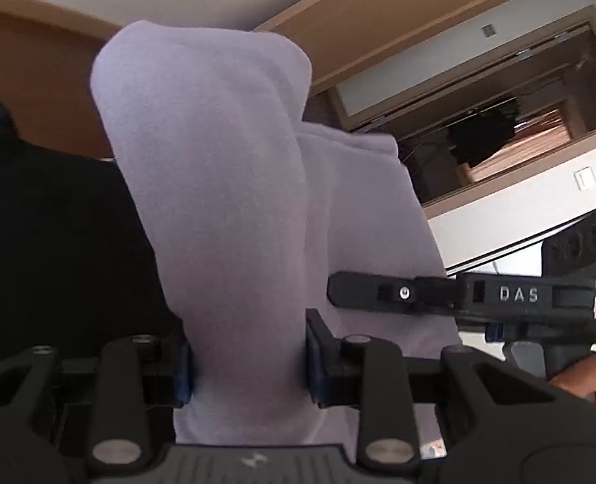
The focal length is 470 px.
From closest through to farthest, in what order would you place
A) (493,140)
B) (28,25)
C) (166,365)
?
(166,365)
(28,25)
(493,140)

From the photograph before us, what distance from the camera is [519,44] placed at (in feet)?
9.161

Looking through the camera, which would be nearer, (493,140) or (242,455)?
(242,455)

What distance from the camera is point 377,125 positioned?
340.1cm

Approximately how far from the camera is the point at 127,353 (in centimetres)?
9.4

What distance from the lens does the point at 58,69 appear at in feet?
3.717

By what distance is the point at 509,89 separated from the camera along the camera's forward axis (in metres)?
3.510

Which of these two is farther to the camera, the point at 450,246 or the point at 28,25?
the point at 450,246

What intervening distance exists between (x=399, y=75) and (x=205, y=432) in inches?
130.85

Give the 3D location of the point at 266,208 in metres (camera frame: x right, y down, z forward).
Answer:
(-0.008, -0.008, 0.119)

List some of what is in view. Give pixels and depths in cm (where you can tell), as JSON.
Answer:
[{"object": "lavender garment", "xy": [213, 183], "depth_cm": 11.6}, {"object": "black garment", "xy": [26, 257]}]

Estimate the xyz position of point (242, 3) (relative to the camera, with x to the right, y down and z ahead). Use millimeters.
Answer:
(-180, -821, 1457)

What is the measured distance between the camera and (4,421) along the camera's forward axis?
0.060m

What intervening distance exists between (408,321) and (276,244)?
11.0 cm

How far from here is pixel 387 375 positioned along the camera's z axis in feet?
0.292

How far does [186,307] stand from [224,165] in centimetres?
3.8

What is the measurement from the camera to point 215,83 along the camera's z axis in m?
0.119

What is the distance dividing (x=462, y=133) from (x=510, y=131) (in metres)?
0.439
